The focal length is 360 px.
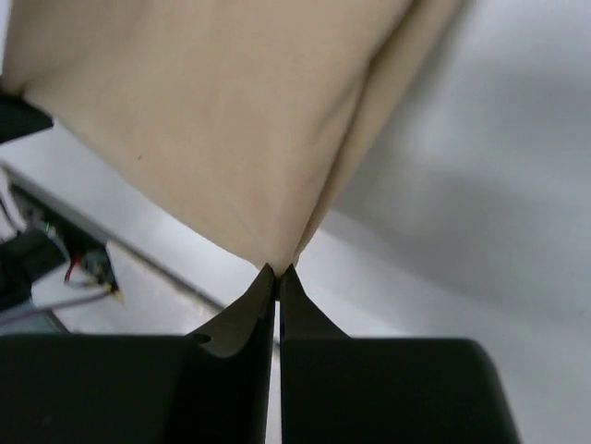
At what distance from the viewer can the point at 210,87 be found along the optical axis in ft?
0.57

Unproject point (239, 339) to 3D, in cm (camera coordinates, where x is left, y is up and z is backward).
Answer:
(1.1, -2.2, -7.3)

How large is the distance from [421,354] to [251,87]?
154 millimetres

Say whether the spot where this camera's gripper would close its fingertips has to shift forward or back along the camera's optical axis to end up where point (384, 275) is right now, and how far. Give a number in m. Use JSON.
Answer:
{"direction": "forward", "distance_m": 0.063}

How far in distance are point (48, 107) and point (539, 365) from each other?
29.2cm

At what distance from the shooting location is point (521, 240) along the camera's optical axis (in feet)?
0.52

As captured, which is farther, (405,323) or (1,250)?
(1,250)

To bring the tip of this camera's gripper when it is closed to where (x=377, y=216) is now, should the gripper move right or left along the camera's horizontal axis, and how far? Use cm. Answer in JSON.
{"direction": "right", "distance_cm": 5.0}

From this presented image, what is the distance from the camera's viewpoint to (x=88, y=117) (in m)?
0.19

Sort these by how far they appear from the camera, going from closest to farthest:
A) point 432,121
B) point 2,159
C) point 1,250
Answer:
point 432,121
point 1,250
point 2,159

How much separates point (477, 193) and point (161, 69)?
16.0 cm

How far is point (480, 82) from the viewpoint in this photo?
5.27 inches

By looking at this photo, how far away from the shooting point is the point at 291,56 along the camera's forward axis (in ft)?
0.48

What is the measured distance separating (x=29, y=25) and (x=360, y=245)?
19.9 centimetres

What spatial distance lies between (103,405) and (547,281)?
0.18 m

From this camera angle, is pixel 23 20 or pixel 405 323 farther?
pixel 405 323

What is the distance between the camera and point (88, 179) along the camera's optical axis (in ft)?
1.19

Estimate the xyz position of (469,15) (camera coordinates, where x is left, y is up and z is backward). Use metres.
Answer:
(-0.061, 0.074, -0.125)

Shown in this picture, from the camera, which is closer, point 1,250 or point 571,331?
point 571,331

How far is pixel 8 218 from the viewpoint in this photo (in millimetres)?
554

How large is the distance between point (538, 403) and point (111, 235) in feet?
1.34

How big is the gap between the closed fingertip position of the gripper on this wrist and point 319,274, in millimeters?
99

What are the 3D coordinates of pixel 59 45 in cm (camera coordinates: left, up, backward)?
(11.6, 8.9, -17.6)

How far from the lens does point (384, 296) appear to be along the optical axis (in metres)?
0.22

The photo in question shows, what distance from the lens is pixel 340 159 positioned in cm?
15.9

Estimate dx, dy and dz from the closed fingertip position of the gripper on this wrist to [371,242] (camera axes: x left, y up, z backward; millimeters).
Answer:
(-49, 8, -56)

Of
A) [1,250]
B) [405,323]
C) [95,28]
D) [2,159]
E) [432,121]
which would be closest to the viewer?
[432,121]
